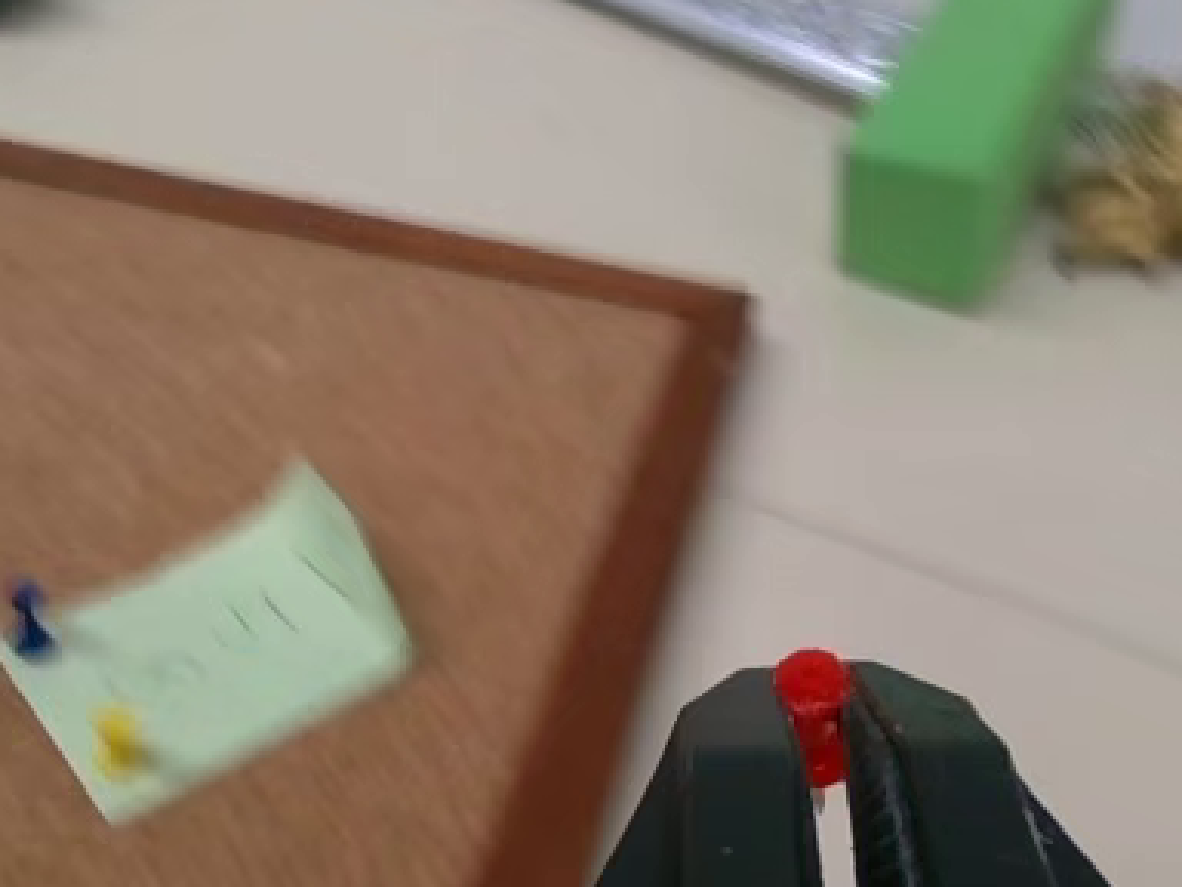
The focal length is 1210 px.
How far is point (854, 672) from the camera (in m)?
0.099
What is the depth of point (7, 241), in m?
0.326
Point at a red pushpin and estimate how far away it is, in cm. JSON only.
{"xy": [814, 682], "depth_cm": 9.9}
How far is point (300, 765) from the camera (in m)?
0.215
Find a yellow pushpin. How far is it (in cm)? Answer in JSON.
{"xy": [124, 753], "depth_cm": 21.1}
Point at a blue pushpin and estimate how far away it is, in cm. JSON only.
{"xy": [35, 642], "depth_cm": 22.4}
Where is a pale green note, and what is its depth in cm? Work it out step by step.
Pixel: (260, 629)
Endpoints: (49, 738), (372, 557)
Size in pixels = sqrt((372 - 49)**2 + (738 - 557)**2) = 370 px
Real size ~ 7.0 cm
Distance from the camera = focal length * real size / size in pixels = 1210 * 7.0 / 370 = 22.9 cm
